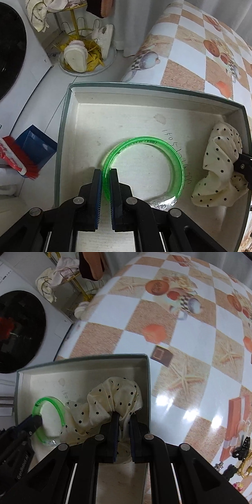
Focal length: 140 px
Operator: Need the closer of pixel [108, 181] and pixel [20, 210] to the camera.
Robot: pixel [108, 181]
Operator: How far off is the shallow grey-green cardboard box at [68, 122] from whoever took this picture, in centimetres? A rough figure will do. Digits only.
Robot: 12
Operator: farther from camera: pixel [8, 129] than pixel [133, 219]?
Robot: Yes
